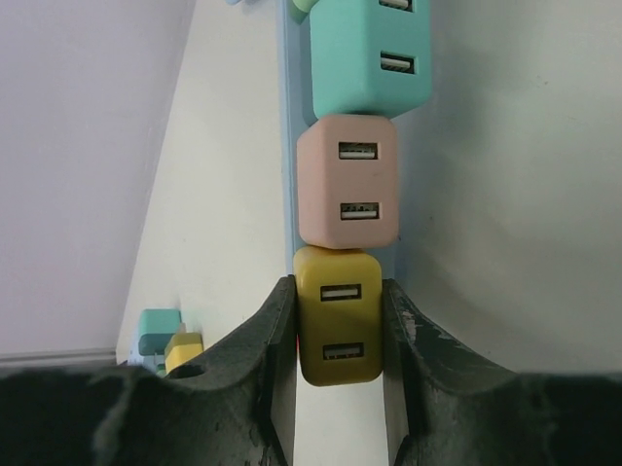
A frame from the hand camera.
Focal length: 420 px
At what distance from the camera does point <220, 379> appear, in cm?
6.8
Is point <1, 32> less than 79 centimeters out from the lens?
yes
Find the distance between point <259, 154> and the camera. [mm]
334
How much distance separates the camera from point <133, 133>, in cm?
64.8
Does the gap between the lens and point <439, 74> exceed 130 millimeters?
yes
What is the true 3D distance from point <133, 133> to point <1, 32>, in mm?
180
